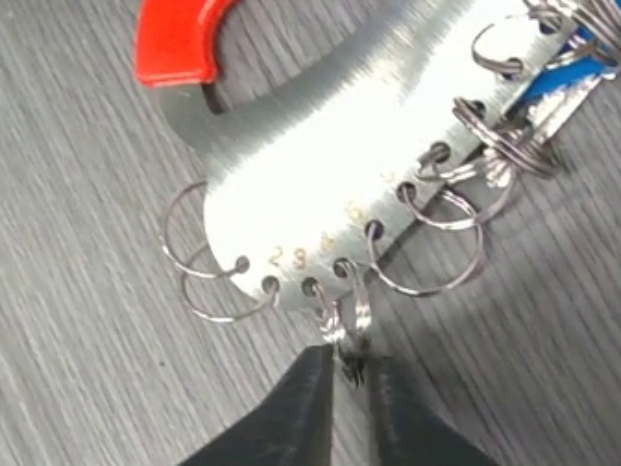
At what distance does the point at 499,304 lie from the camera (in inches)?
5.51

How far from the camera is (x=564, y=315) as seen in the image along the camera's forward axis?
0.134m

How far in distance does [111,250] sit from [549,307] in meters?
0.107

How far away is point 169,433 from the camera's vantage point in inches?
6.99

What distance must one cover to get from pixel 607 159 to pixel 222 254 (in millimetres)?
81

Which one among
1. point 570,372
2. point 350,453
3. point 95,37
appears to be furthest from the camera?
point 95,37

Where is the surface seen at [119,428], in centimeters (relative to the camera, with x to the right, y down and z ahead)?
(-4.9, 5.0, 18.5)

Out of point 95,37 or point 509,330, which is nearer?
point 509,330

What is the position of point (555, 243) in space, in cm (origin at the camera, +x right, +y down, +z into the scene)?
(4.7, 0.2, 13.5)

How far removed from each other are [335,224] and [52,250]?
0.085 meters

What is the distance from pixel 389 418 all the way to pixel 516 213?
0.055m

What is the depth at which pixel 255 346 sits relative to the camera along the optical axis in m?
0.166

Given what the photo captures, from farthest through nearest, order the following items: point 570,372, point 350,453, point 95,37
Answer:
point 95,37 → point 350,453 → point 570,372

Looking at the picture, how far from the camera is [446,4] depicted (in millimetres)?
135

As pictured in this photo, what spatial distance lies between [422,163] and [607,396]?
0.056 m

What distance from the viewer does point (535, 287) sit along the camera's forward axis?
0.449ft

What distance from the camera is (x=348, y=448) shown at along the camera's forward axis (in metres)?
0.156

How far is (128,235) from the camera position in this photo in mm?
181

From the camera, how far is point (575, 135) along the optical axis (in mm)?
133

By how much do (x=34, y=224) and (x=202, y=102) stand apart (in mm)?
62

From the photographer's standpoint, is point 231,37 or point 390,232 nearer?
point 390,232

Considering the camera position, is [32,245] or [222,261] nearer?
[222,261]

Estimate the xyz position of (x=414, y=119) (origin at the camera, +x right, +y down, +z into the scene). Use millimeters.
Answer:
(20, -21, 138)
